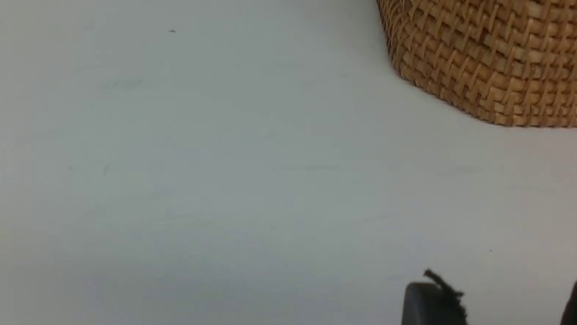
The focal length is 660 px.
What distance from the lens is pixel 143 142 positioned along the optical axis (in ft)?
0.963

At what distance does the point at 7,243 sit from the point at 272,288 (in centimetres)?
10.3

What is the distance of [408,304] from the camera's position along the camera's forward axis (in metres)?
0.111

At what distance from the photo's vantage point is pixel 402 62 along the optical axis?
0.342 meters

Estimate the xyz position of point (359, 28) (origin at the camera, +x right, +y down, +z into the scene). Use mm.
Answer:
(40, -76, 377)

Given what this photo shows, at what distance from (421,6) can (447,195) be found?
0.304 feet

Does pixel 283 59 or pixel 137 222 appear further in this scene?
pixel 283 59

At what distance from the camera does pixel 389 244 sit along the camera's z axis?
26.8 cm

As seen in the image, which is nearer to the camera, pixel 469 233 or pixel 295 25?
pixel 469 233

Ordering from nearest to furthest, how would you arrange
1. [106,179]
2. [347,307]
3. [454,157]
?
[347,307] < [106,179] < [454,157]

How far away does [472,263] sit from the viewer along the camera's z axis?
265mm

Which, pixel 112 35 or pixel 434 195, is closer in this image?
pixel 434 195

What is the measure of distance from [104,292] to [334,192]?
0.343 ft

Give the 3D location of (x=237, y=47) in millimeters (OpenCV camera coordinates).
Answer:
(-27, -61, 353)

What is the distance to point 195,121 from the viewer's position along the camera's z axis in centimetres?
30.7

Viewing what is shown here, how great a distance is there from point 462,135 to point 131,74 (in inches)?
6.49

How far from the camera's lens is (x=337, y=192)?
285 mm

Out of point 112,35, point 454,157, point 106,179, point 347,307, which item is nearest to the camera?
point 347,307

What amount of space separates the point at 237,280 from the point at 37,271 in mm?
74

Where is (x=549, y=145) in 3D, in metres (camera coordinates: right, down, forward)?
(0.123, -0.008, 0.321)

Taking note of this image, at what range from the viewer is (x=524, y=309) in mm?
252

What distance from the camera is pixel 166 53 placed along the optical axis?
1.122ft

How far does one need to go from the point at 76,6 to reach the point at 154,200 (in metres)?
0.154
